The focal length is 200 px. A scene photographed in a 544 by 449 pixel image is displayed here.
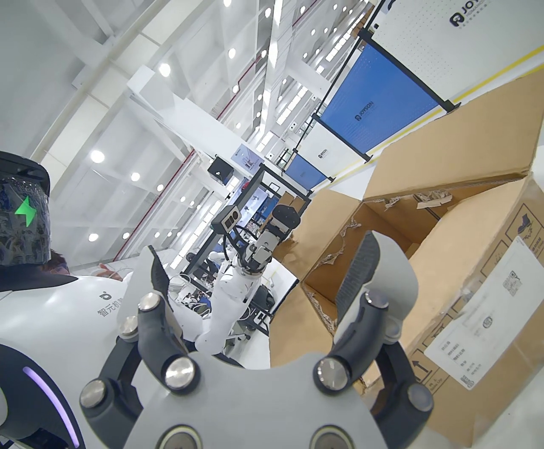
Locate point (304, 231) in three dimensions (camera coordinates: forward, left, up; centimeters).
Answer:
(53.3, -9.7, -2.2)

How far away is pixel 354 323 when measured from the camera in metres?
0.072

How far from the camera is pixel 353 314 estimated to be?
0.250 feet

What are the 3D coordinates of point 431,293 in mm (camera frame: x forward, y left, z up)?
(190, -156, -65)

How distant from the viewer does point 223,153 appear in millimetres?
4143

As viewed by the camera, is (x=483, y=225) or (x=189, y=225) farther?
(x=189, y=225)

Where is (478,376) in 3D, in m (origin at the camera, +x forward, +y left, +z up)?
(0.161, -0.184, -0.130)

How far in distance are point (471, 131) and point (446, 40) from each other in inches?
85.72

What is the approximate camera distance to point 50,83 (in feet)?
9.137

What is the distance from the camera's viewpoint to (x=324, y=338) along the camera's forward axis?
27.8 cm

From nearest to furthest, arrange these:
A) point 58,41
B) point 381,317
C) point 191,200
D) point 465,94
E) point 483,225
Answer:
1. point 381,317
2. point 483,225
3. point 465,94
4. point 58,41
5. point 191,200

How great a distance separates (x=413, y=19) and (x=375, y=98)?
888 mm

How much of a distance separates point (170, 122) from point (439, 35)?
412.1cm

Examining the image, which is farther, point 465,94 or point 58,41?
point 58,41

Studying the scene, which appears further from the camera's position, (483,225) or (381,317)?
(483,225)

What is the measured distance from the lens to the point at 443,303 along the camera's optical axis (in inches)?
6.66

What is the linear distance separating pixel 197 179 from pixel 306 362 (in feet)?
21.429

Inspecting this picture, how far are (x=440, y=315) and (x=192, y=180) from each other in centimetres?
652.3

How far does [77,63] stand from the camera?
2.942 m

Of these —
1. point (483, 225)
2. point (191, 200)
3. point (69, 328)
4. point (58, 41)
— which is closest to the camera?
point (483, 225)

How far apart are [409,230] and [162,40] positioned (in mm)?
4283

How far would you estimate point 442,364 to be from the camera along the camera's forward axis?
164 mm

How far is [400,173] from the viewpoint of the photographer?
35.1 cm
